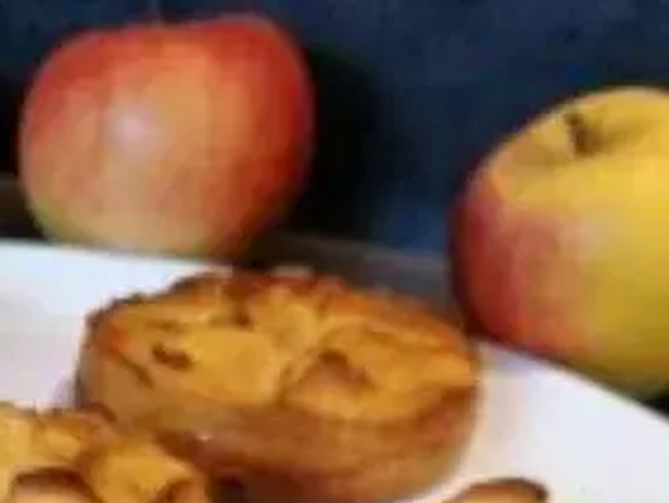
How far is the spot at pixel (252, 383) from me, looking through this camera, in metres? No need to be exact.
0.72 metres
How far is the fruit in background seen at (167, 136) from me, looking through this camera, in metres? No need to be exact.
0.80 metres
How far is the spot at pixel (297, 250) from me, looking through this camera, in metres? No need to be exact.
0.86 metres
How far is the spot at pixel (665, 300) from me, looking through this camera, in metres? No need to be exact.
0.75 metres
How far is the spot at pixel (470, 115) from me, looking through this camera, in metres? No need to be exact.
0.82 metres
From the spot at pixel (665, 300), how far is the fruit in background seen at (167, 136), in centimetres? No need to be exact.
12 centimetres
